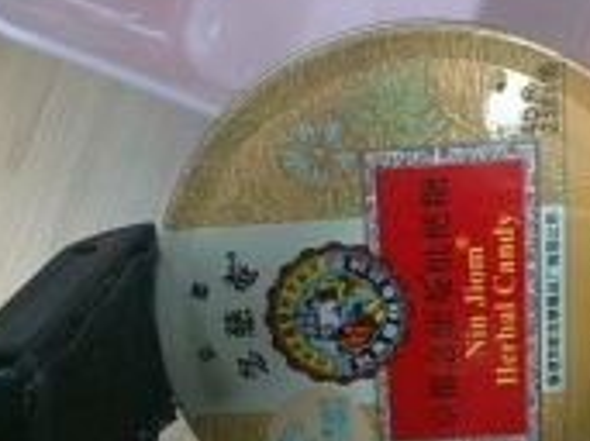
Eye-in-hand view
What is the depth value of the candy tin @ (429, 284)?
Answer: 8.9 cm
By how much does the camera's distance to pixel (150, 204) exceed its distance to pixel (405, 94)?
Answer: 21.9 cm
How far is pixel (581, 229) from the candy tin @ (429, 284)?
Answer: 1.9 cm
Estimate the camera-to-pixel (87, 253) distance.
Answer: 9.3 cm
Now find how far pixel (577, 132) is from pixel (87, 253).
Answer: 6.0 cm
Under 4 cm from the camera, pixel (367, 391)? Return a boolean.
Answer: false
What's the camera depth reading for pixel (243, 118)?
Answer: 8.8 cm
